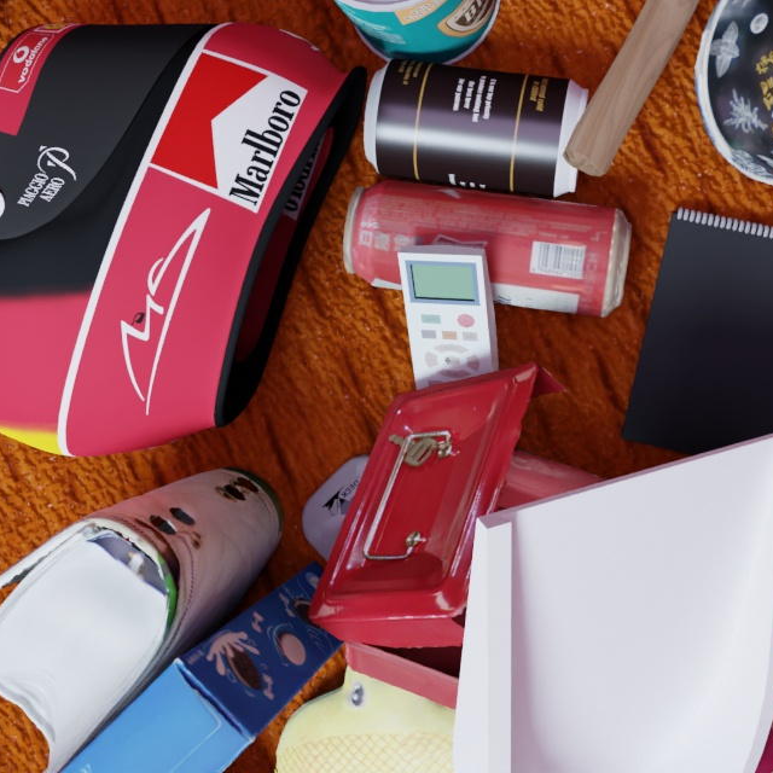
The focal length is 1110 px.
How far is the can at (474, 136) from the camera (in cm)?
67.6
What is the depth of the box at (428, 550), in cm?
64.1
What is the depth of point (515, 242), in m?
0.65
